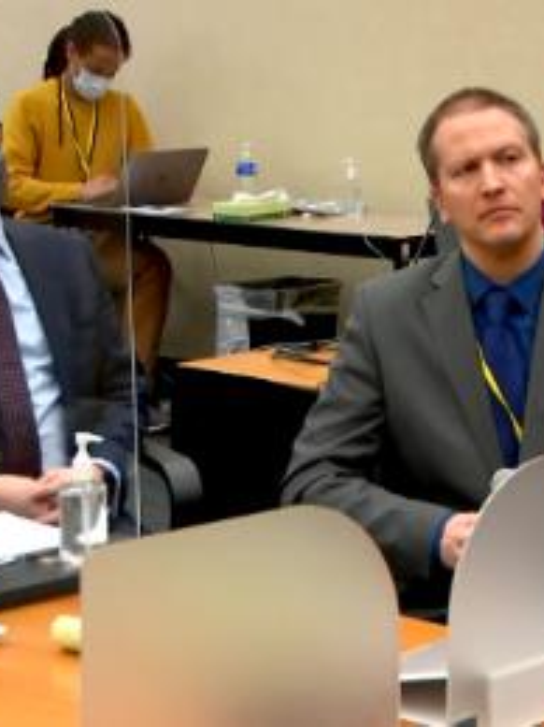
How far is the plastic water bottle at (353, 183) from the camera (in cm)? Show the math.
Endpoints: (350, 157), (354, 215)
Physical span ~ 24.9 cm
Apparent span = sqrt((354 - 350)**2 + (215 - 157)**2) = 58 px
Focal length ~ 1750 px
Depth = focal length * physical span / apparent span = 1750 * 24.9 / 58 = 751.3 cm
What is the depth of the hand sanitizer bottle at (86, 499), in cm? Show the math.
Endpoints: (77, 431), (83, 561)
Physical span ~ 18.9 cm
Apparent span = sqrt((83 - 77)**2 + (561 - 431)**2) = 130 px
Depth = focal length * physical span / apparent span = 1750 * 18.9 / 130 = 254.4 cm
